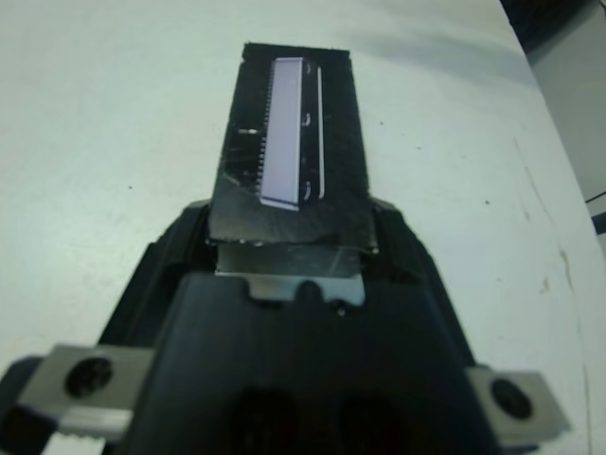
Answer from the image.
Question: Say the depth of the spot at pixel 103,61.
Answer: 18.0cm, roughly.

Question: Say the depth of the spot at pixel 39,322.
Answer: 11.5cm, roughly.

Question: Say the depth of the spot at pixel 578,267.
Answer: 19.2cm, roughly.

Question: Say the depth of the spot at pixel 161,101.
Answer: 17.5cm, roughly.

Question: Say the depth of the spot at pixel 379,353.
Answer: 4.8cm, roughly.

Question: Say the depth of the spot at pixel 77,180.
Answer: 14.3cm, roughly.

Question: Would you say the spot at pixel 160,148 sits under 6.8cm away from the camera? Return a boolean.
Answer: False

